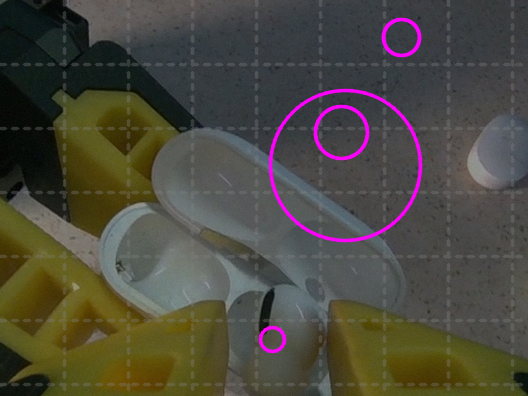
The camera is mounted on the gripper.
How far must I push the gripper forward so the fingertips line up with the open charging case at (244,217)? 1.4 centimeters
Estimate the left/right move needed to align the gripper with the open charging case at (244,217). Left: 0.6 centimeters
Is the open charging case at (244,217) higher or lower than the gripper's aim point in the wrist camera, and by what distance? Up: 1.5 centimeters
